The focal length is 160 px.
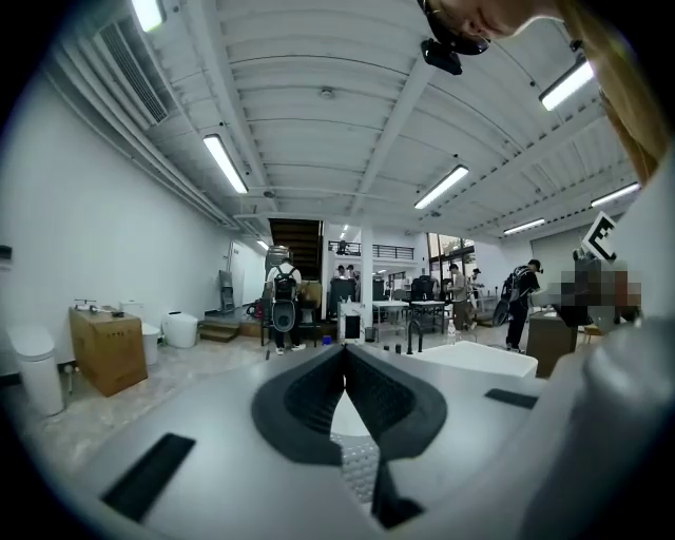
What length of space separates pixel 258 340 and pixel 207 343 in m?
0.974

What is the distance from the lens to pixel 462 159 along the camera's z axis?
176.6 centimetres

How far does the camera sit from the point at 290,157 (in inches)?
80.87

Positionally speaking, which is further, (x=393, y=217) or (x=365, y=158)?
(x=393, y=217)

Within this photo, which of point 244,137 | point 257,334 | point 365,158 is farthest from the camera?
point 257,334

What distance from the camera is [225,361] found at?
1764 millimetres

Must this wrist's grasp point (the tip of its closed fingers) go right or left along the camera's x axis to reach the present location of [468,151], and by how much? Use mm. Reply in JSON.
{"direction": "right", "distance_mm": 1808}

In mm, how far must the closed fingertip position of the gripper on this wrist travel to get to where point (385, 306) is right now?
3358

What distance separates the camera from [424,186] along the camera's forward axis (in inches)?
101.49

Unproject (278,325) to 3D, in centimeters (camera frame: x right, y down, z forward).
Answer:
(-94.1, 85.8, 225.4)

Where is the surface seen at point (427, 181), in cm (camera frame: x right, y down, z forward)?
(156.1, -157.3, 245.1)

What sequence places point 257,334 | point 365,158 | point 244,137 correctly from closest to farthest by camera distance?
point 244,137 → point 365,158 → point 257,334

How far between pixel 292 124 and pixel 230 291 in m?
4.304

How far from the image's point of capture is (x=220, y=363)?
168.3 centimetres

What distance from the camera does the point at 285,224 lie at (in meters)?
3.952

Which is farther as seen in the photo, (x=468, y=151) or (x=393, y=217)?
(x=393, y=217)

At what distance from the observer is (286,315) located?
7.669 feet

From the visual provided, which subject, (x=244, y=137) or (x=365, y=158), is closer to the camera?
(x=244, y=137)

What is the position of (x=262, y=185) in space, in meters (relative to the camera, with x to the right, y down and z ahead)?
(-1.375, -1.468, 2.423)

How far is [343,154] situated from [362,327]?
9.654 ft

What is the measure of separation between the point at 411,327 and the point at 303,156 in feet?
8.426

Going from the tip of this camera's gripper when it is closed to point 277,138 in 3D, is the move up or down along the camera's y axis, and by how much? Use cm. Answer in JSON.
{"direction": "up", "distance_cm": 179.1}

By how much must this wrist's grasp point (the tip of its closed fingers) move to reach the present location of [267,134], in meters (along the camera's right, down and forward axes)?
(-0.965, -1.809, 1.484)

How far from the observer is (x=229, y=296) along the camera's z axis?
390.3 cm

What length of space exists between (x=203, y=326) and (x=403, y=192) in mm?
4909

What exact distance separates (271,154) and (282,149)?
0.204m

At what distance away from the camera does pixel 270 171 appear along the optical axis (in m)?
2.313
